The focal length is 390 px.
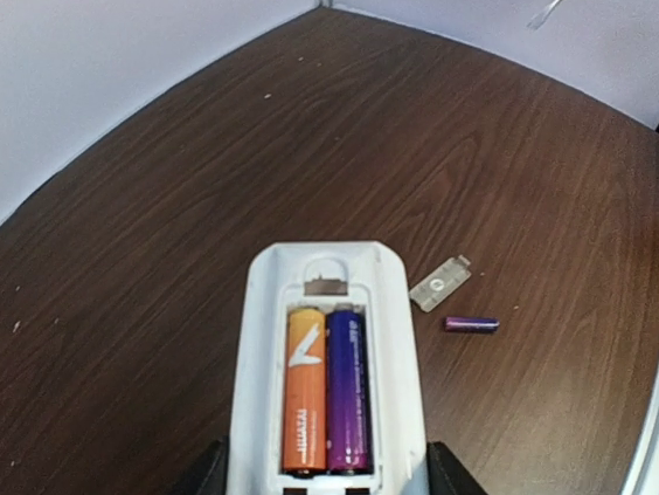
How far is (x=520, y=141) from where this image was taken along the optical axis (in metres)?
0.434

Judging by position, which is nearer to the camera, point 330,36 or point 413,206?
point 413,206

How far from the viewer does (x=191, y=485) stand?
0.068 meters

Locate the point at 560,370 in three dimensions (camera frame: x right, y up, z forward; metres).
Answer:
(0.187, -0.098, 0.270)

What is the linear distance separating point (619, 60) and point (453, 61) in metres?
0.286

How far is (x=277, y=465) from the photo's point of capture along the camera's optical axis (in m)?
0.079

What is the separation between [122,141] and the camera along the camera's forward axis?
47.0 cm

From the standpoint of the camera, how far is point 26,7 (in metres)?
0.321

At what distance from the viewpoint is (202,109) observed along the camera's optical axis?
0.495 m

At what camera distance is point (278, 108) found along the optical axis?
1.583 feet

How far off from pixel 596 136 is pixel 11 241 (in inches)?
30.60

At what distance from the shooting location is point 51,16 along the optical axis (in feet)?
1.169

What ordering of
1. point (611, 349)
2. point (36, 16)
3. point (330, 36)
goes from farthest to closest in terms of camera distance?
point (330, 36) > point (36, 16) > point (611, 349)

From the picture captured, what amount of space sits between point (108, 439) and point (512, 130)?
53.7cm

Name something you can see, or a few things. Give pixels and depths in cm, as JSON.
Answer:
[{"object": "white remote", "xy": [325, 353], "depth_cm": 10.1}, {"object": "purple battery", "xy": [347, 389], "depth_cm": 9.2}, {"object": "orange battery", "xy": [304, 389], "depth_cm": 9.2}]

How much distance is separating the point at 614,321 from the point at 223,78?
22.88 inches

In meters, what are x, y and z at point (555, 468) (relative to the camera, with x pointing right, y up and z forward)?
(0.168, -0.161, 0.226)

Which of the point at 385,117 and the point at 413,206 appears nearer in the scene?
the point at 413,206
